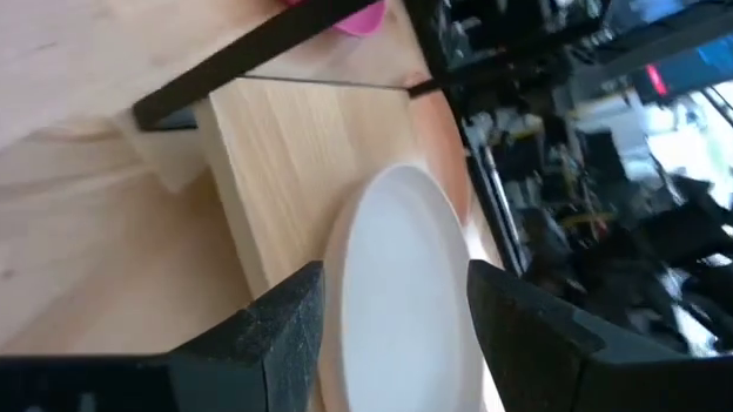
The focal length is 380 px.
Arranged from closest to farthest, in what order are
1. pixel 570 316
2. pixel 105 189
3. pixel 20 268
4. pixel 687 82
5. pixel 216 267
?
pixel 570 316, pixel 20 268, pixel 105 189, pixel 216 267, pixel 687 82

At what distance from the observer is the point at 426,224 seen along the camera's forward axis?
0.263m

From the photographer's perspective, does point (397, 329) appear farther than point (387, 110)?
No

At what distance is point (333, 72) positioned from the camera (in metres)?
0.295

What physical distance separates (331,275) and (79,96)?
0.374ft

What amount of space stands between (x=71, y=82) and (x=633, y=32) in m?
0.555

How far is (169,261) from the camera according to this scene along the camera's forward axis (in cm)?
15.6

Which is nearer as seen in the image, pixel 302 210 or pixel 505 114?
pixel 302 210

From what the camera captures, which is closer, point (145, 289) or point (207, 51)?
point (145, 289)

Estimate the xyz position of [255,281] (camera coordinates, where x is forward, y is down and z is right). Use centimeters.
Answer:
(14.5, 2.9, -4.3)

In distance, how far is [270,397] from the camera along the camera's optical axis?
0.198ft

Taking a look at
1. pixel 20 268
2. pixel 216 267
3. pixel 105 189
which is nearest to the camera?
pixel 20 268

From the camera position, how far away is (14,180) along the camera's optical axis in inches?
4.61

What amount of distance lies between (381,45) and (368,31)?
7.6 cm

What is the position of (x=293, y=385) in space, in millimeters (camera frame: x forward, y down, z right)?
(73, 35, -14)

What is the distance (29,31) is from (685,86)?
1.074 m

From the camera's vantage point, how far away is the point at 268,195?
0.151 metres

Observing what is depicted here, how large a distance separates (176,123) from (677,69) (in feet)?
3.440

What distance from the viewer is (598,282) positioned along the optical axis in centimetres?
35.8

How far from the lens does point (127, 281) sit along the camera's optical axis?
14.0 centimetres

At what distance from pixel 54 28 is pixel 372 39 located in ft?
0.914

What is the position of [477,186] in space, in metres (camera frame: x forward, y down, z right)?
(0.596, -0.031, 0.174)

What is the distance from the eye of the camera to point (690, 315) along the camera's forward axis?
319mm
